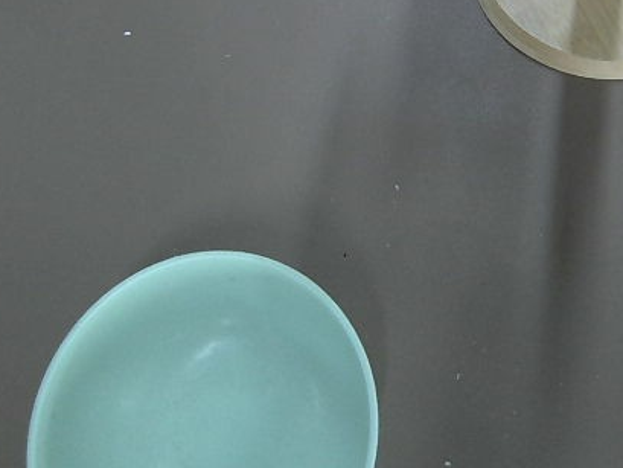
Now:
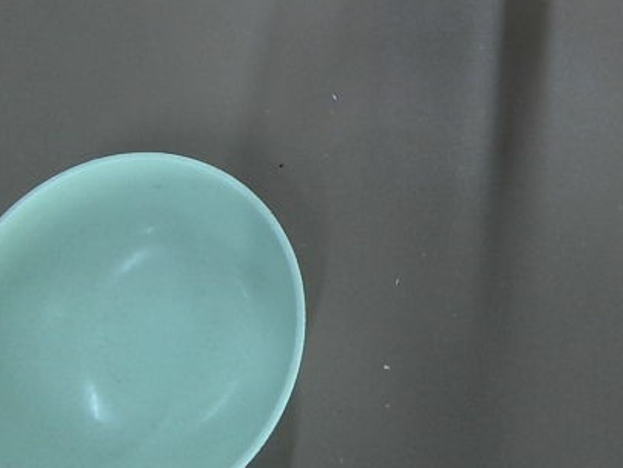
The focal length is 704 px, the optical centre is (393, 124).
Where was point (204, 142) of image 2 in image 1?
[271, 229]
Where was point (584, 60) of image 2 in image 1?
out of view
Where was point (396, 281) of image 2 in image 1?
[458, 375]
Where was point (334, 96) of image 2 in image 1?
[397, 187]
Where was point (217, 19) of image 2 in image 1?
[284, 106]
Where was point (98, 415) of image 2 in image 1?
out of view
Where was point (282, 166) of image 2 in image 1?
[346, 256]
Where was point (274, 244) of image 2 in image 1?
[348, 345]
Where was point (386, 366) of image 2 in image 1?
[447, 463]
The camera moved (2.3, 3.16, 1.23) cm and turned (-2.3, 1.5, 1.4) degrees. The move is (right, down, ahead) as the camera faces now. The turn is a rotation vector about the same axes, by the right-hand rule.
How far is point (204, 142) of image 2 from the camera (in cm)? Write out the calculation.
In image 1: (271, 229)
Lens distortion: small
Without the rotation = (271, 229) rotated by (2.3, -1.5, -1.4) degrees = (255, 204)
Shift in y = 204 − 142 = 62 px
Pixels from centre = 204 − 124 = 80 px
Depth = (focal length × move down − pixels from centre × move ahead) ÷ shift = (704 × 3.16 − 80 × 1.23) ÷ 62 = (2224.64 − 98.4) ÷ 62 = 2126.24 ÷ 62 = 34.3 cm
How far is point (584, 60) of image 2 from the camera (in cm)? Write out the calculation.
In image 1: out of view, so can't triangulate
Depth ≈ 36.1 cm
